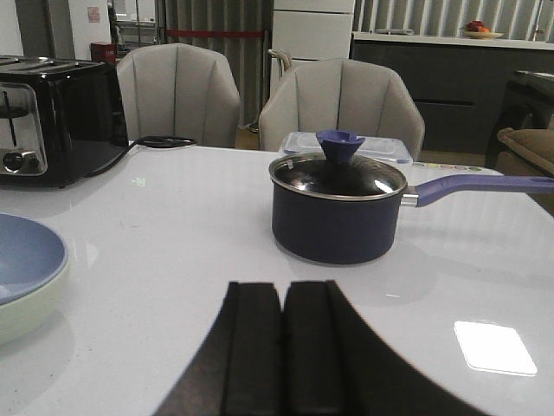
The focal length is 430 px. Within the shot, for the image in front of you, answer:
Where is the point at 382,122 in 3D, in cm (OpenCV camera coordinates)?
(32.7, -22.8, 129.5)

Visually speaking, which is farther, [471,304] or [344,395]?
[471,304]

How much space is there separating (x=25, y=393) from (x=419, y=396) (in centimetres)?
34.5

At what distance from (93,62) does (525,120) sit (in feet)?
5.796

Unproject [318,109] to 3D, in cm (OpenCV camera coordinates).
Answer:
(14.0, -27.7, 133.9)

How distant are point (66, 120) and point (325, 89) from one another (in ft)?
2.836

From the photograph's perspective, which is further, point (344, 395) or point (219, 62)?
point (219, 62)

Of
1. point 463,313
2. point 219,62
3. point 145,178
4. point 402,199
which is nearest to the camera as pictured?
point 463,313

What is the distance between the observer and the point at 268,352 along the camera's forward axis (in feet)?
0.275

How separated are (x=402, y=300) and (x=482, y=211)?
1.032 ft

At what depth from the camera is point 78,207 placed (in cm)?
62.6

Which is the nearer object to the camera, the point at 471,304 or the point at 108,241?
the point at 471,304

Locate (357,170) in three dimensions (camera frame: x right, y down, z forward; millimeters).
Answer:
(103, -34, 531)

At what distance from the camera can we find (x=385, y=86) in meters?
1.294

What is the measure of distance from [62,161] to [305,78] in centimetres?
84.6

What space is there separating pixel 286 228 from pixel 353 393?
44.8 cm

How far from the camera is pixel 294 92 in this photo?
51.70 inches

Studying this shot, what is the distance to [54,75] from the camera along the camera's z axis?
635 mm

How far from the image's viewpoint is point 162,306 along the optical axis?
0.423m

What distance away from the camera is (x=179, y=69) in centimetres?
153.9

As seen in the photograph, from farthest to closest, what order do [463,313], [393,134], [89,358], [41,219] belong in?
[393,134]
[41,219]
[463,313]
[89,358]

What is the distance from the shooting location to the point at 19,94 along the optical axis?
2.022ft

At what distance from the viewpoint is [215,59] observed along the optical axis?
1.529 meters
